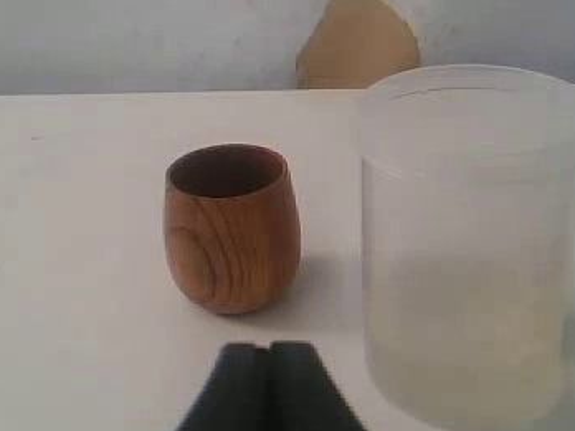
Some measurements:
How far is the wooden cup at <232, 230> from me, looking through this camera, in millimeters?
404
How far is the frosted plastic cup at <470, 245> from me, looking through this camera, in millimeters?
327
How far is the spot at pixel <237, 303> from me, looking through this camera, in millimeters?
430
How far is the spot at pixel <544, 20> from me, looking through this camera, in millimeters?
689
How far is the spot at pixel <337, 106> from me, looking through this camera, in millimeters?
675
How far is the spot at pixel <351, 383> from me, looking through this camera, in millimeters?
401
